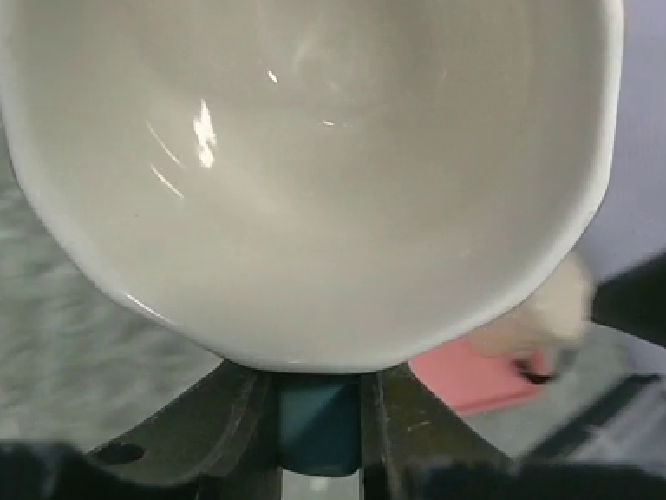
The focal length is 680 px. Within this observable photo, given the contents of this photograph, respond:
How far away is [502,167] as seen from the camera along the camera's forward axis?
0.103 metres

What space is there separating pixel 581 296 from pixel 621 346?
0.231m

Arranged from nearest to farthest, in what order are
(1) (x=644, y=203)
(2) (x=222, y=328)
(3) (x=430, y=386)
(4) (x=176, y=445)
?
(4) (x=176, y=445) → (2) (x=222, y=328) → (3) (x=430, y=386) → (1) (x=644, y=203)

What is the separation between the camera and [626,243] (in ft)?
2.497

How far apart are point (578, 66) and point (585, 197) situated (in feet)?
0.058

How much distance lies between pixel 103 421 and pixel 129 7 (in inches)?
13.50

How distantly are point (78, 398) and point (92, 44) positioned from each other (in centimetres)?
33.5

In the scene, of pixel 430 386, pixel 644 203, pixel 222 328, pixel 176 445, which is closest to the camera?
pixel 176 445

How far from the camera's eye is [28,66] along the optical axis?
92mm

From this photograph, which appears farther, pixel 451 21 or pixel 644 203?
pixel 644 203

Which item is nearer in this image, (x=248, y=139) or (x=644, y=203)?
(x=248, y=139)

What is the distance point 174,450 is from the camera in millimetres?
77

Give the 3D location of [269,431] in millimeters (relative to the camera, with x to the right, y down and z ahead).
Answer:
(-9, 26, 97)

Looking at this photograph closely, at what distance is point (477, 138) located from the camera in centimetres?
10.6

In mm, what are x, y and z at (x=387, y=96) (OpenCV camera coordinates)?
(9, -26, 115)

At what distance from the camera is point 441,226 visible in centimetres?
10.8

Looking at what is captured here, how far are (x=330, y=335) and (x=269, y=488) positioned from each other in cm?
2.3

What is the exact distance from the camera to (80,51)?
9.7cm

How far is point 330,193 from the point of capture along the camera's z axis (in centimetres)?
11.5

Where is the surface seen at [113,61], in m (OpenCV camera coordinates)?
(-0.032, -0.028, 0.101)

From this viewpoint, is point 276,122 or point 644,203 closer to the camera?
point 276,122

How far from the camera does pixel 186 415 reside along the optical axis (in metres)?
0.090
